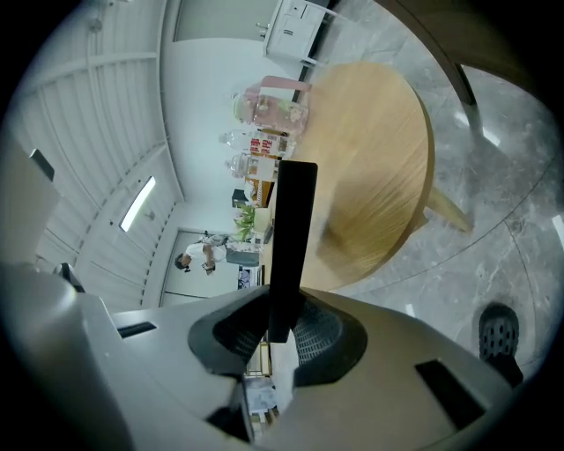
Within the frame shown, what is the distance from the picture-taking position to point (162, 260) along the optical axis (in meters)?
2.62

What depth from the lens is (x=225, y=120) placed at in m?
2.24

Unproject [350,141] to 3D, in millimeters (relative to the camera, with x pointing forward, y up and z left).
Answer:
(140, 101, -85)

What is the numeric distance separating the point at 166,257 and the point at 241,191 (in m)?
2.75

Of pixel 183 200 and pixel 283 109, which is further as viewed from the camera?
pixel 183 200

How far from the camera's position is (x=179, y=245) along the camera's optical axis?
317.2 cm

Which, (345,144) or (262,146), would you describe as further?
(262,146)

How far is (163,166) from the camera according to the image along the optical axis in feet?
8.47

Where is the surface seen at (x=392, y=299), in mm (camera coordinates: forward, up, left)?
(404, -317, -453)

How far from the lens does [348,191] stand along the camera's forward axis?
14.3 centimetres

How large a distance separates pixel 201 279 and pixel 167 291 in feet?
3.07

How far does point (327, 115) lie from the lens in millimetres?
190

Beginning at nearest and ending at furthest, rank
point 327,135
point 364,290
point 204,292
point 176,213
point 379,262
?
point 379,262, point 327,135, point 364,290, point 204,292, point 176,213

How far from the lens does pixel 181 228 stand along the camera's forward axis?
3.32 meters

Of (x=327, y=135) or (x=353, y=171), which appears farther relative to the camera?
(x=327, y=135)

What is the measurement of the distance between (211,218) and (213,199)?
2.149 ft

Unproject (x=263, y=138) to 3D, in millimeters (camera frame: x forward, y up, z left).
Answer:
(336, 235, 54)

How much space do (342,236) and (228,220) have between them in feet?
13.43

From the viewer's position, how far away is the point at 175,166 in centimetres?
286.5

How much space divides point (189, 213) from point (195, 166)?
1445mm

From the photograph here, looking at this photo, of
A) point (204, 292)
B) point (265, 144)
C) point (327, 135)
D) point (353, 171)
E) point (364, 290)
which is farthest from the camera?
point (204, 292)

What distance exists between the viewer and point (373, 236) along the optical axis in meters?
0.11

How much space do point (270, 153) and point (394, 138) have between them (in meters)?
0.34
